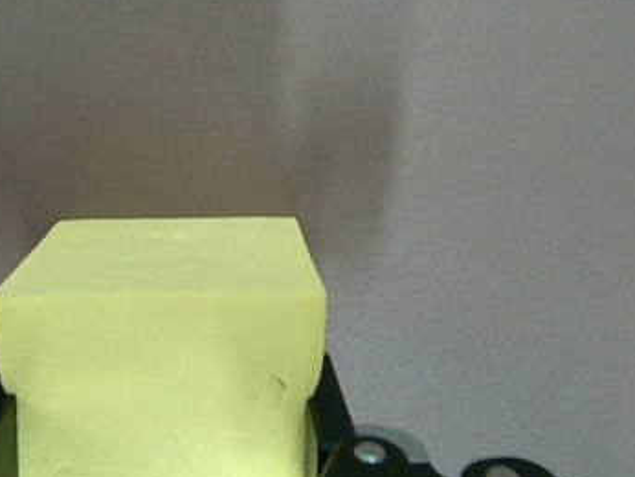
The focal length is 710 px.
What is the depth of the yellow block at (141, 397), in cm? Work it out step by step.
Real size ≈ 5.5 cm
Edge pixels: (17, 397), (307, 397)
Apparent size = 307 − 17 = 290 px
Depth = focal length × real size / apparent size = 710 × 5.5 / 290 = 13.5 cm
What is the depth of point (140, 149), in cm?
18.4
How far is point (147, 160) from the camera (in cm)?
18.4
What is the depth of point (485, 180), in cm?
18.3
